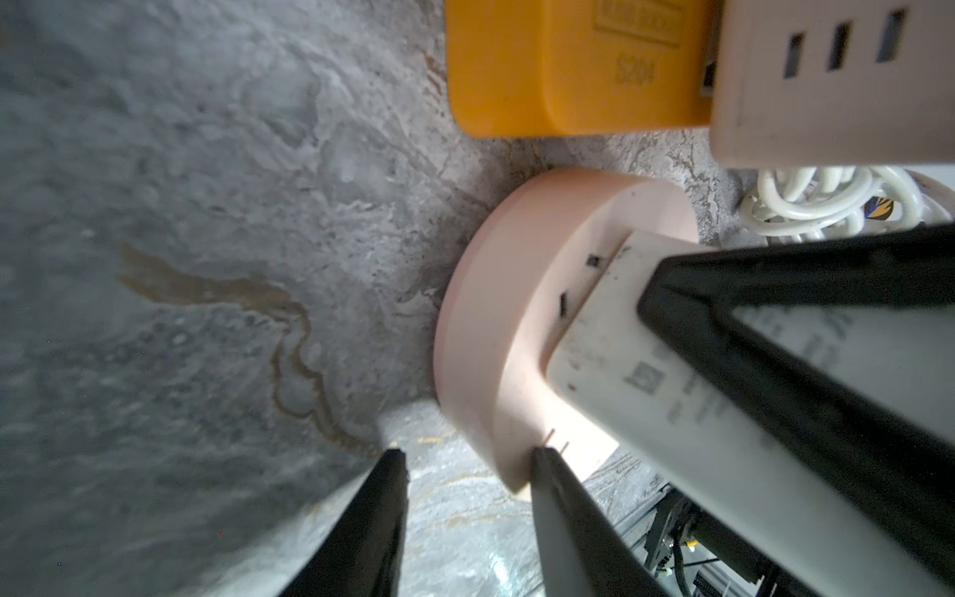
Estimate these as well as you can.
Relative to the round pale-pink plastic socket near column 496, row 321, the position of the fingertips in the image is lower.
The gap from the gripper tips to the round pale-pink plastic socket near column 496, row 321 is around 45 mm.
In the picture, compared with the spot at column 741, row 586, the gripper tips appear higher.
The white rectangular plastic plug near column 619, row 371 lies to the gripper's right.
